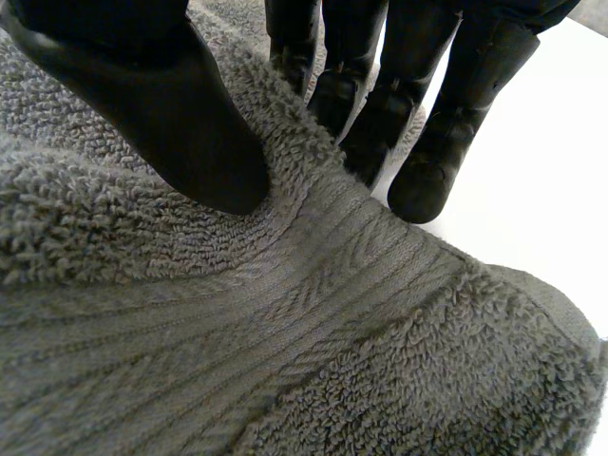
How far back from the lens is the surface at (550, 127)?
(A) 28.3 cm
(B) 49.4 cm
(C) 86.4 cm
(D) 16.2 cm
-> (A) 28.3 cm
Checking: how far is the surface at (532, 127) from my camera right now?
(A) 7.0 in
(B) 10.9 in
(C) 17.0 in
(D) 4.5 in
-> (B) 10.9 in
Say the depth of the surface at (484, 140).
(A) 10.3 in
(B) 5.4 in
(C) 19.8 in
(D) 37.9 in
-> (A) 10.3 in
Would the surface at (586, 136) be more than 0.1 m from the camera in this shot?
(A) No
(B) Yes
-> (B) Yes
